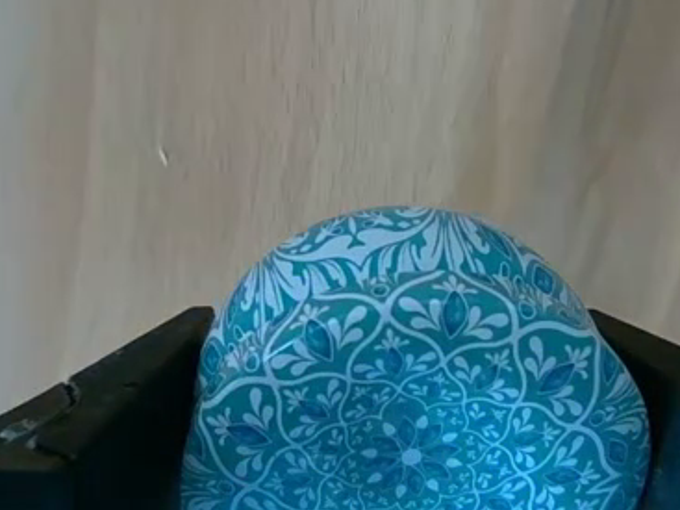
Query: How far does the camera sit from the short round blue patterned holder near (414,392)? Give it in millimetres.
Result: 75
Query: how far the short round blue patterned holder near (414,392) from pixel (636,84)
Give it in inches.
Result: 4.8
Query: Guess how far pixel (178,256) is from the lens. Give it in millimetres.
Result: 161
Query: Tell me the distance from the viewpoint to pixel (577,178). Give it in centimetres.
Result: 16.3
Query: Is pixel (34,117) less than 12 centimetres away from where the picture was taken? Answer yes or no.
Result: no
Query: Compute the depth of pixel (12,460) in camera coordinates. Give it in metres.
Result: 0.059
